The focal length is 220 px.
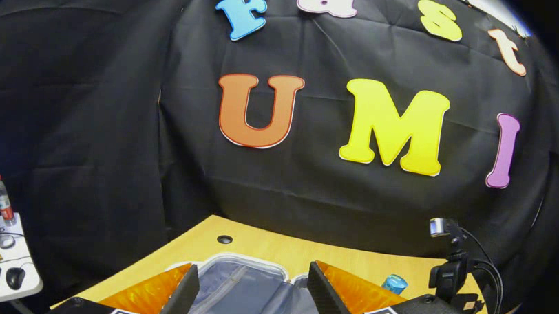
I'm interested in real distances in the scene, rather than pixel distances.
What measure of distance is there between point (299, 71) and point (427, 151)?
0.499 m

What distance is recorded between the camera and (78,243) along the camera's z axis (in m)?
0.555

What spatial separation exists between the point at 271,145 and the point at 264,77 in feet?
0.901

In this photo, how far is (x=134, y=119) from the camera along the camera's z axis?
718mm

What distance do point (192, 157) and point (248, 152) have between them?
0.231 m

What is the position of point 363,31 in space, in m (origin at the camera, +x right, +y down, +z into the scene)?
(0.294, -0.485, 0.581)

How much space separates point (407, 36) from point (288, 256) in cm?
90.6

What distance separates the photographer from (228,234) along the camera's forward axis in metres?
0.663

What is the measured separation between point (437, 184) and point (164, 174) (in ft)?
3.352

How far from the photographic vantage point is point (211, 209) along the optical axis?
2.725ft

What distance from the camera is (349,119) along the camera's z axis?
25.31 inches

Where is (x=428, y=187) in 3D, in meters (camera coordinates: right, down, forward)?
(0.480, 0.100, 0.574)

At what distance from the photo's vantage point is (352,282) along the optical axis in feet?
0.339

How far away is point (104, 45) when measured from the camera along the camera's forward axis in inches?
21.72

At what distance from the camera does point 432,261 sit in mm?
562

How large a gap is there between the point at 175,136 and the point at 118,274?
24.60 inches

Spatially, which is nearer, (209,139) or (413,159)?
(413,159)

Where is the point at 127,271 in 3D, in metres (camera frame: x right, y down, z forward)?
(-0.358, 0.308, 0.357)

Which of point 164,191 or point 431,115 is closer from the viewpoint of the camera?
point 431,115

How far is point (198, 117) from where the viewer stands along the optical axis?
772 millimetres

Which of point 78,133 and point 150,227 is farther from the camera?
point 150,227
